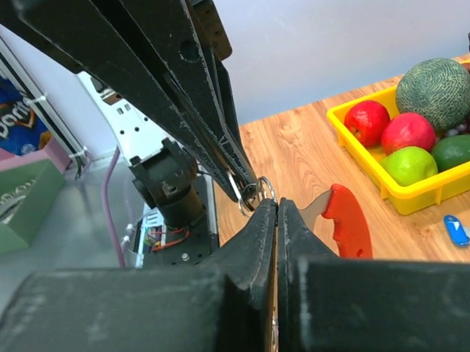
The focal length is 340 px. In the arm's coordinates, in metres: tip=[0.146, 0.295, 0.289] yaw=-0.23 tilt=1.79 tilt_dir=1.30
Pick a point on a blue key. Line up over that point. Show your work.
Blue key: pixel (452, 223)
Where the gripper would land: below the image
Offset right in the image ≈ 0.181 m
Offset up in the image ≈ 0.192 m
Image right, in the arm's axes = (cos(yaw), sin(yaw)) = (cos(-0.23), sin(-0.23)) = (0.974, -0.228)
Image up, in the arm's axes = (-sin(yaw), cos(yaw)) = (0.228, 0.974)
Move = offset right × image right + offset up × image up = 0.181 × (0.974, -0.228) + 0.192 × (0.228, 0.974) = (0.220, 0.146) m
Goal = tip + move = (0.146, 0.295) + (0.220, 0.146) = (0.366, 0.441) m
Distance to move = √(0.220² + 0.146²) = 0.264 m
Lined up before moving (within 0.02 m)? 0.264 ≥ 0.02, so no
